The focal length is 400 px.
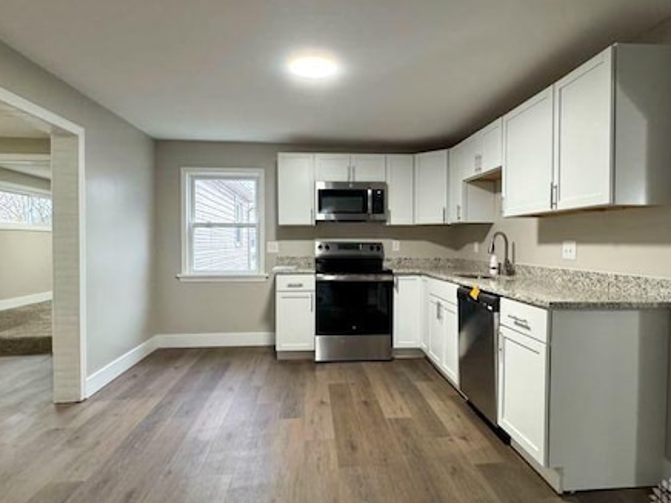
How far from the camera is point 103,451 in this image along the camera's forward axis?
7.63 ft

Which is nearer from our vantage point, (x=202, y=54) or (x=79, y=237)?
(x=202, y=54)

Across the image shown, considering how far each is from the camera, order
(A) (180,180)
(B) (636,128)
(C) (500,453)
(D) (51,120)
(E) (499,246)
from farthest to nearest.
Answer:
(A) (180,180) → (E) (499,246) → (D) (51,120) → (C) (500,453) → (B) (636,128)

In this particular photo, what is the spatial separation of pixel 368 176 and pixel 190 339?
266 centimetres

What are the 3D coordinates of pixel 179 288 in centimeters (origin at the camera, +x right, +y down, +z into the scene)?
(-173, 41, 451)

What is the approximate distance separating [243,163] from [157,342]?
218 cm

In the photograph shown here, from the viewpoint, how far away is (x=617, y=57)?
70.4 inches

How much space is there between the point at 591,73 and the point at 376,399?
2458mm

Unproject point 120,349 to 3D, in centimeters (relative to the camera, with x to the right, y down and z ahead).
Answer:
(-193, 89, 369)

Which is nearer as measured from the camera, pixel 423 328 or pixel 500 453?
pixel 500 453

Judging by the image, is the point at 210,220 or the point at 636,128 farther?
the point at 210,220

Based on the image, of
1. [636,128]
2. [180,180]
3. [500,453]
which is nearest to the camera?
[636,128]

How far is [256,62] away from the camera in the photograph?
2.43m

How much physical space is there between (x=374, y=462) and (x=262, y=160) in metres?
3.34

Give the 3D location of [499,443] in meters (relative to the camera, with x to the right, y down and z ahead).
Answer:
(0.98, 1.14, 2.35)

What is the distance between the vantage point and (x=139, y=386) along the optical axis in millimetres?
3321

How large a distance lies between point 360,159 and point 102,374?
3.06 metres

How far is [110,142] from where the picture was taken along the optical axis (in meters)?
3.46

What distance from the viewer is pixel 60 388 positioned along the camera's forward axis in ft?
9.93

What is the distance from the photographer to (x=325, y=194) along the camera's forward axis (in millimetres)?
4192

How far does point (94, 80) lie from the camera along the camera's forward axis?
278 cm

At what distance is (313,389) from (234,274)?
1833 millimetres

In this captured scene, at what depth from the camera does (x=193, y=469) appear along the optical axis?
6.95 ft
